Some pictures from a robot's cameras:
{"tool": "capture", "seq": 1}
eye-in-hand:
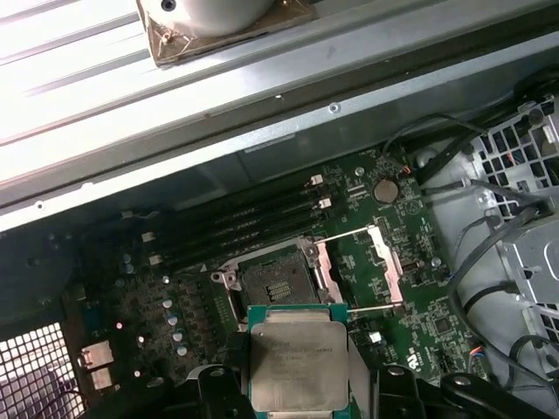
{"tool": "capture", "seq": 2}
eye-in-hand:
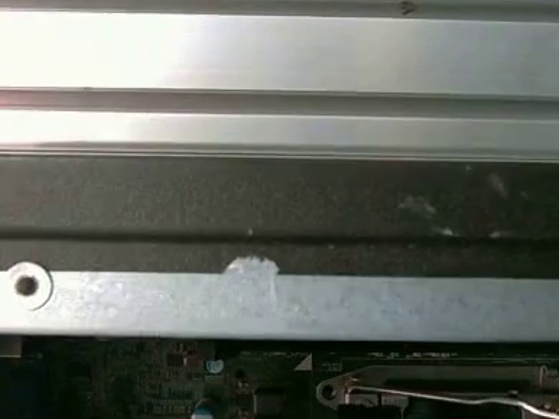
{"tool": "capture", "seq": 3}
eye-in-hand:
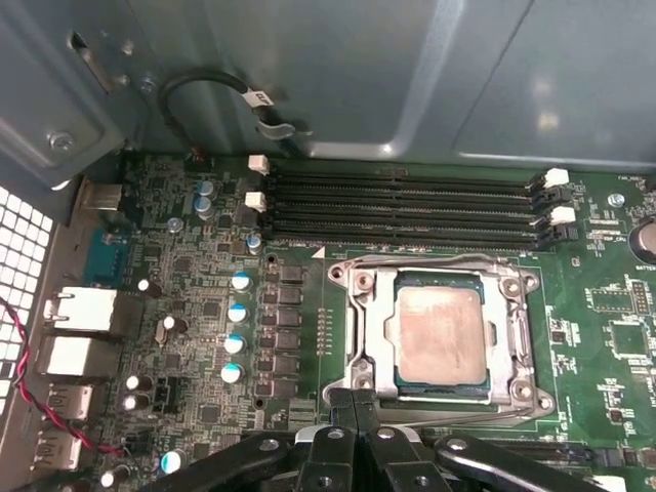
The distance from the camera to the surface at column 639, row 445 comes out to 7 in.
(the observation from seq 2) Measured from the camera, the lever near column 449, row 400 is 8 in away.
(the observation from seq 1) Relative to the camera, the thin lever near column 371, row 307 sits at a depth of 11 in.
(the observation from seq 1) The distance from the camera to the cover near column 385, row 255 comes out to 12 in.
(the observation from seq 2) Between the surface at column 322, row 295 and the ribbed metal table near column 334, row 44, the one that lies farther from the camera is the ribbed metal table near column 334, row 44.
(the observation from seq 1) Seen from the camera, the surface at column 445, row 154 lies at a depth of 12 in.
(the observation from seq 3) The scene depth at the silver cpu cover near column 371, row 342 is 7 in.
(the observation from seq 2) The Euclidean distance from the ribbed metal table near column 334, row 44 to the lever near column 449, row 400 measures 6 in.
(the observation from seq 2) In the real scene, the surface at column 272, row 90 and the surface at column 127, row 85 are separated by 2 in, point to point.
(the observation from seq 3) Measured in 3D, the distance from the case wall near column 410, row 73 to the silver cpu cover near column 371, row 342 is 5 in.
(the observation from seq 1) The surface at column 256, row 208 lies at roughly 12 in from the camera.
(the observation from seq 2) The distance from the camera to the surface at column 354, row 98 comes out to 9 in.
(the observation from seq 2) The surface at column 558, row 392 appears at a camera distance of 8 in.
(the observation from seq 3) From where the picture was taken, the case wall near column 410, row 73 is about 6 in away.
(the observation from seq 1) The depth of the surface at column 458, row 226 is 12 in.
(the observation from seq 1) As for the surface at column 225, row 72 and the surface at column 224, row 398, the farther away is the surface at column 225, row 72.
